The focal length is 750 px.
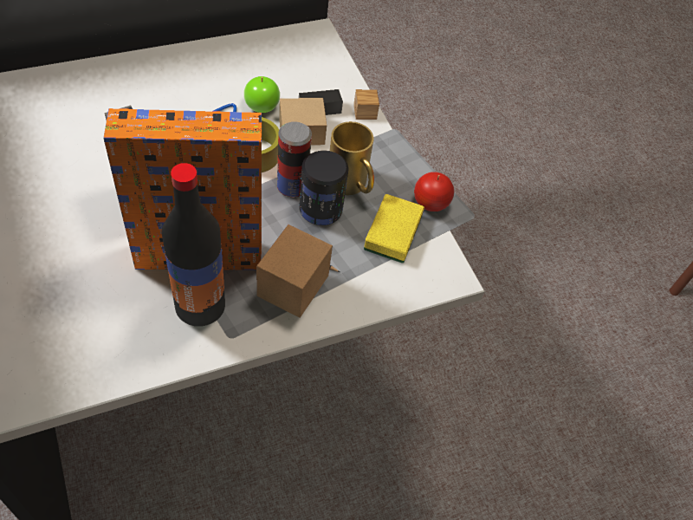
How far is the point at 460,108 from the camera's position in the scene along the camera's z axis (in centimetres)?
251.0

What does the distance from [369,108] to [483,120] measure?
119.7cm

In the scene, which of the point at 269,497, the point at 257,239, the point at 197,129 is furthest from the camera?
the point at 269,497

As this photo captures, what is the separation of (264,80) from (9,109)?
1.505 ft

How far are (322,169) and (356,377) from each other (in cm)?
85.0

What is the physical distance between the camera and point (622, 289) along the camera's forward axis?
84.12 inches

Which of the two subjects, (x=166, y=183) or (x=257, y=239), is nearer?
(x=166, y=183)

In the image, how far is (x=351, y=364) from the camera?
1.917 meters

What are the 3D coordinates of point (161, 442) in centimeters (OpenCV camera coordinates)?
(-43.5, 42.9, 175.2)

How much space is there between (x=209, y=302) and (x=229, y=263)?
0.110m

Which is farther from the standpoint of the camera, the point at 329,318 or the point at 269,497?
the point at 269,497

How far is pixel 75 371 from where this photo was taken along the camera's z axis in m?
1.056

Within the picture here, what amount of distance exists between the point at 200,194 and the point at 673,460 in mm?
1430

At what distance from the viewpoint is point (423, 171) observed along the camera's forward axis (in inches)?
52.79

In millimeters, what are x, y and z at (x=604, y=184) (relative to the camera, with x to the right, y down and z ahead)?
(820, -241, 2371)

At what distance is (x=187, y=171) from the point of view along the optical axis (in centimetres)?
89.5

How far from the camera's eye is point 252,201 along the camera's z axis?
104.4 cm

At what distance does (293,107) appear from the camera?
1.332m

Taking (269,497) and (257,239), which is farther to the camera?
(269,497)

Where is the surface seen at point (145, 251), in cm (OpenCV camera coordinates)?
(-30.3, -1.2, 112.6)

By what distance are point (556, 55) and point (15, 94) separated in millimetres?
1986

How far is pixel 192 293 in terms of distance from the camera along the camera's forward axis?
104.1 centimetres

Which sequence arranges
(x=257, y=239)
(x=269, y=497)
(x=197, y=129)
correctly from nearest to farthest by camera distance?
(x=197, y=129) < (x=257, y=239) < (x=269, y=497)
